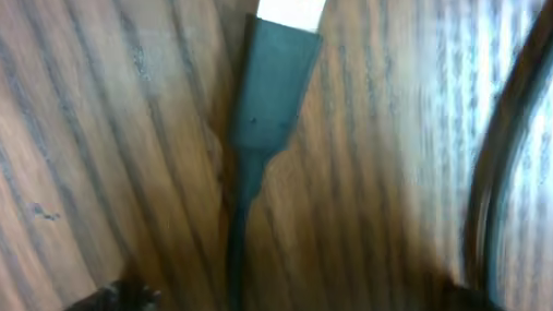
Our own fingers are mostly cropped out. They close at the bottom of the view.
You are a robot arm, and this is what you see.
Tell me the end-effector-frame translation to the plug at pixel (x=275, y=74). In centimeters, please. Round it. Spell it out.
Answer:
Zero centimetres to the left, six centimetres up, zero centimetres forward
